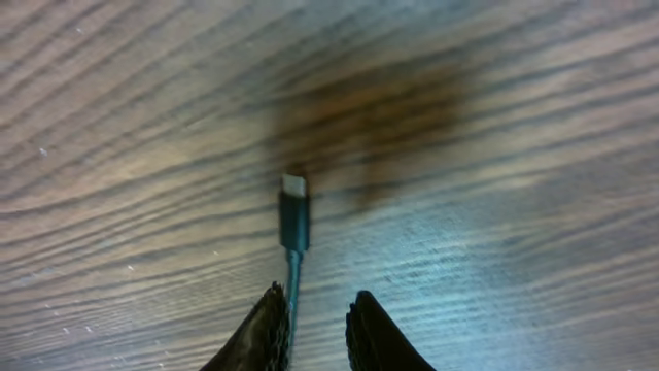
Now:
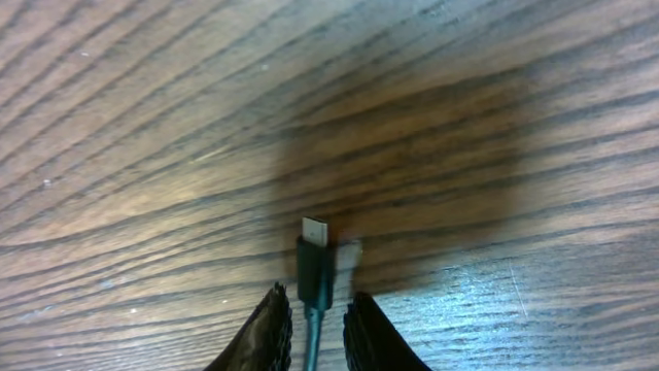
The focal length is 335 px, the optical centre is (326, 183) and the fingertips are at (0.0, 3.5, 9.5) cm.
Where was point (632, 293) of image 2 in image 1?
[540, 226]
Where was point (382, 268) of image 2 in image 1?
[350, 216]
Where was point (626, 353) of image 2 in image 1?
[537, 274]
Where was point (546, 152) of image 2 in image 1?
[475, 116]
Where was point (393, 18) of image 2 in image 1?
[358, 4]
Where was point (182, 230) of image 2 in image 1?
[176, 190]
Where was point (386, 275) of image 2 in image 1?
[353, 222]
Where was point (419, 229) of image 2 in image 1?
[380, 182]
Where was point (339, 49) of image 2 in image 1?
[313, 30]
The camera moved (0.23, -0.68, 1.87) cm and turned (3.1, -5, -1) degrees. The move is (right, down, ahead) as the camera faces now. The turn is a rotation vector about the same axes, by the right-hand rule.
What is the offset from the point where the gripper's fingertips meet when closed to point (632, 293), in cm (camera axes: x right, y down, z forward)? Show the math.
Match in image 1: (540, 226)
Lens distortion: small
Corrected for the turn = (540, 226) rotated by (-3.1, 5, 1) degrees = (585, 252)
Parallax in x = 585 - 632 = -47 px
Pixels from centre = 585 - 326 = 259 px
Depth = (focal length * move right - pixels from centre * move ahead) / parallax = (335 * 0.23 - 259 * 1.87) / (-47) = (77.05 - 484.33) / (-47) = -407.28 / (-47) = 8.7 cm
Right of the camera = (x - centre x) * depth / focal length = (632 - 326) * 8.7 / 335 = 7.9 cm
Down from the camera = (y - centre y) * depth / focal length = (293 - 183) * 8.7 / 335 = 2.9 cm
From the fingertips = (right, down, depth) - fingertips = (7.9, 2.9, 8.7) - (0.0, 3.5, 9.5) = (7.9, -0.6, -0.8) cm
Would closing now pinch that exact spot? no
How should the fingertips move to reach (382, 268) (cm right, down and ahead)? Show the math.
Match in image 1: (350, 216)
Lens distortion: small
Corrected for the turn = (350, 216) rotated by (-3.1, 5, 1) degrees = (379, 236)
Parallax in y = 236 - 268 = -32 px
Pixels from centre = 236 - 183 = 53 px
Depth = (focal length * move down - pixels from centre * move ahead) / parallax = (335 * (-0.68) - 53 * 1.87) / (-32) = (-227.8 - 99.11) / (-32) = -326.91 / (-32) = 10.2 cm
Right of the camera = (x - centre x) * depth / focal length = (382 - 326) * 10.2 / 335 = 1.7 cm
Down from the camera = (y - centre y) * depth / focal length = (268 - 183) * 10.2 / 335 = 2.6 cm
From the fingertips = (right, down, depth) - fingertips = (1.7, 2.6, 10.2) - (0.0, 3.5, 9.5) = (1.7, -0.9, 0.7) cm
Would closing now pinch that exact spot? maybe
